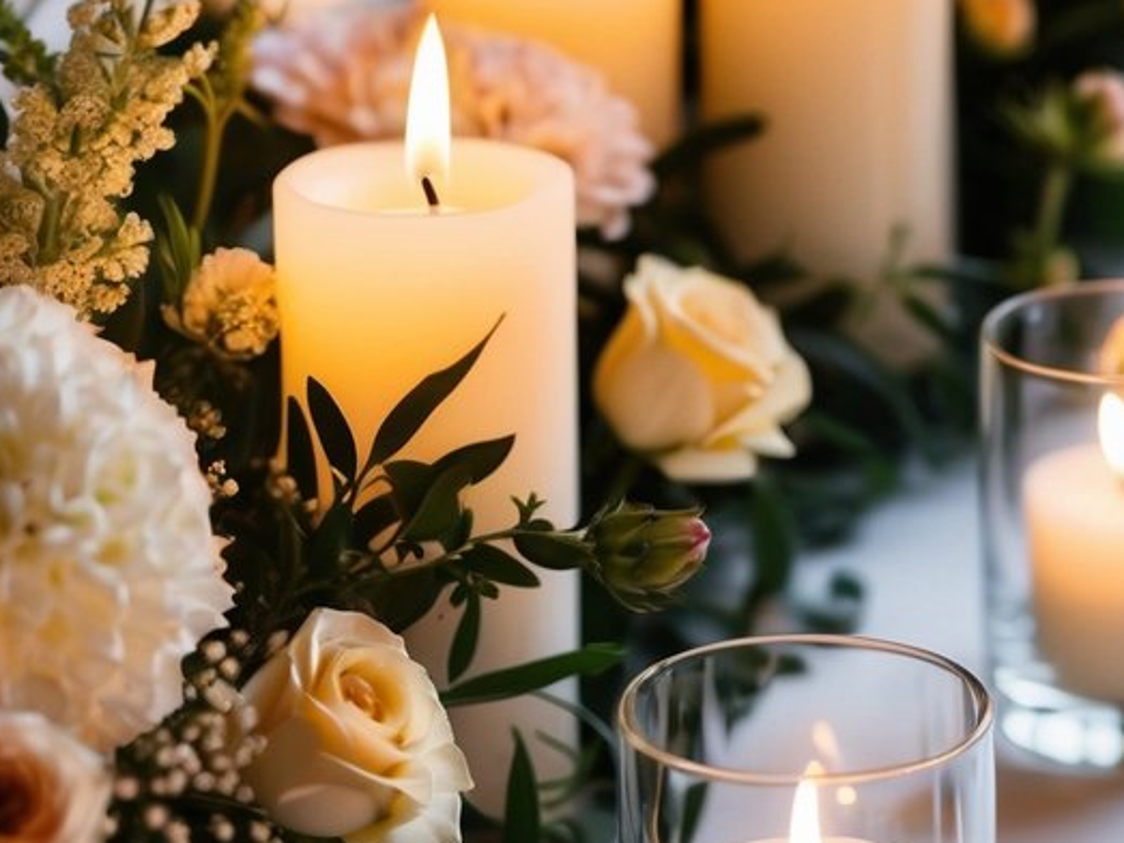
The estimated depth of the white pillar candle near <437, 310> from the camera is 46.0 inches.
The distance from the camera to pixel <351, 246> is 45.8 inches.
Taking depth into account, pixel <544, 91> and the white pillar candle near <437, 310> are 5.2 inches apart.
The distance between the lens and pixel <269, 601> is 44.4 inches.
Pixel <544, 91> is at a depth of 50.7 inches.
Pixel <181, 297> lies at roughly 46.2 inches from the camera.
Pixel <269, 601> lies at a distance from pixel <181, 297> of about 3.5 inches.
